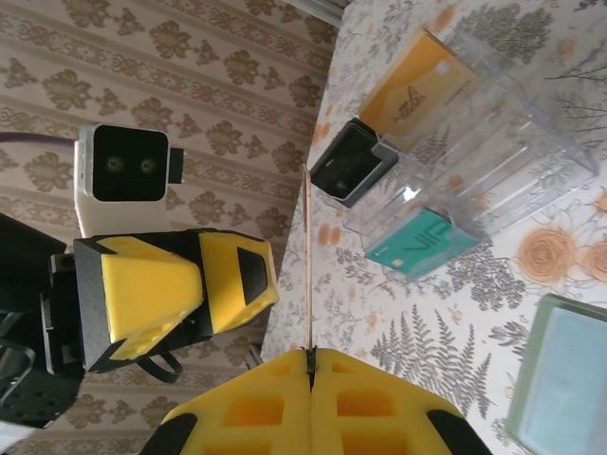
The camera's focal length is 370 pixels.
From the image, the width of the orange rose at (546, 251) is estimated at 37 mm.
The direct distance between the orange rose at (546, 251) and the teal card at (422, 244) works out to 101 mm.
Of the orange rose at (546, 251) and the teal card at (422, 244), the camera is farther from the teal card.
